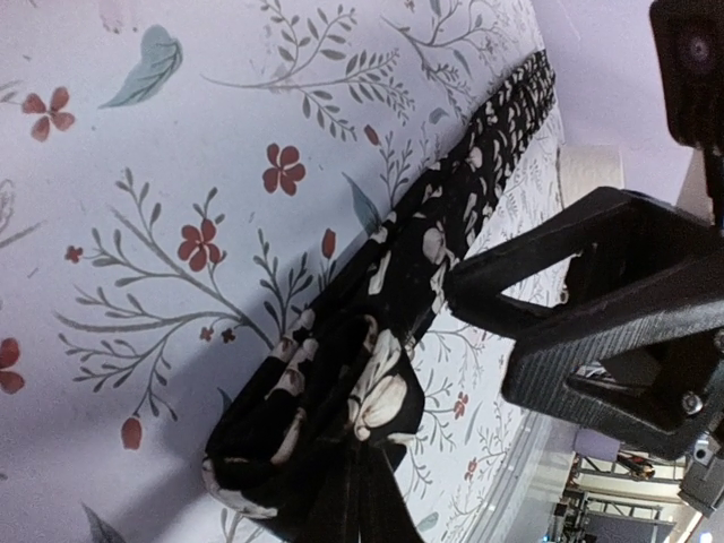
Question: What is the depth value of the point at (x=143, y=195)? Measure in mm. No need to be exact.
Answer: 80 millimeters

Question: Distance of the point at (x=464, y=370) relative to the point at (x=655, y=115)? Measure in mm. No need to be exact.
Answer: 570 millimeters

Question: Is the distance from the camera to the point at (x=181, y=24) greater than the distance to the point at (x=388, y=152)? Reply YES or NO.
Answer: NO

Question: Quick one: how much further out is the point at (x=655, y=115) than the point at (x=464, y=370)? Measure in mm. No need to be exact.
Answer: 248 millimeters

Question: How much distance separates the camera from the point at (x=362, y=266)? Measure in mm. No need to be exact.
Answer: 131 millimeters

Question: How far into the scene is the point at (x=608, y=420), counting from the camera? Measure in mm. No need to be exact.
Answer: 81 millimeters

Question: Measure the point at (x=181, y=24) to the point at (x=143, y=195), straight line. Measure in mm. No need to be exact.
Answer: 49 millimeters

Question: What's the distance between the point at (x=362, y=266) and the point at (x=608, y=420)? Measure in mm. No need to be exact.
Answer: 91 millimeters

